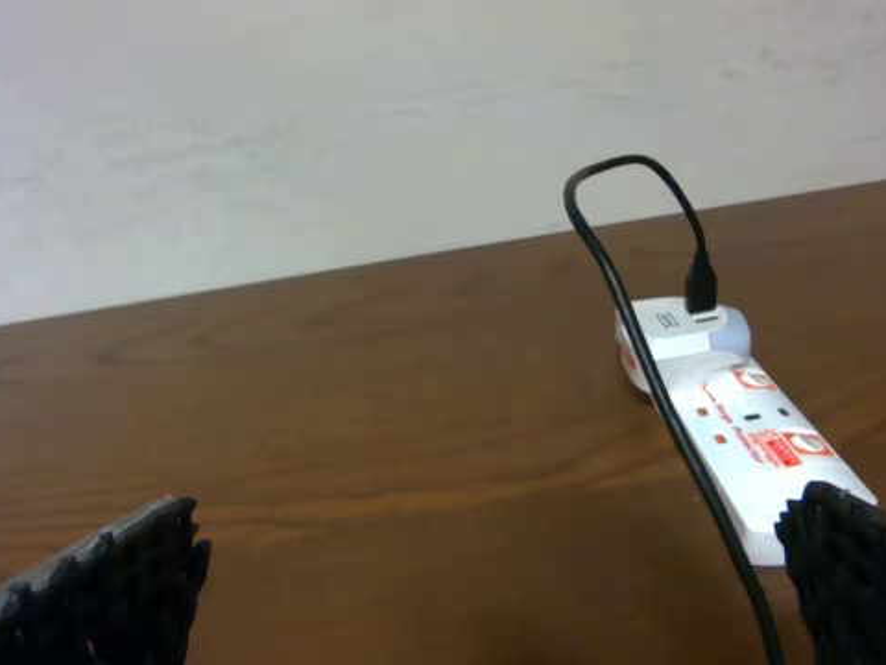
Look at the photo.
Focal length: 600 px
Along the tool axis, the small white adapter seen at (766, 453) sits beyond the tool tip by 16.7 cm.
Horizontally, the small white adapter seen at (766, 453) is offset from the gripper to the right.
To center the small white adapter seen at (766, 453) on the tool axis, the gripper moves 14.0 cm to the right and 10.4 cm down.
